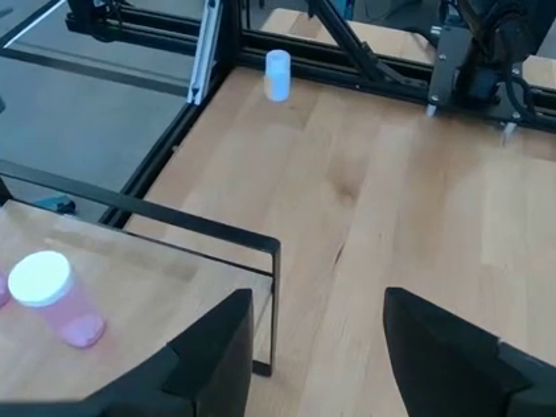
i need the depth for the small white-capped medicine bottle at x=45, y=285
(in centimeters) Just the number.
19.4
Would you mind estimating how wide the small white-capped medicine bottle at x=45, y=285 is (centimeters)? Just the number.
2.4
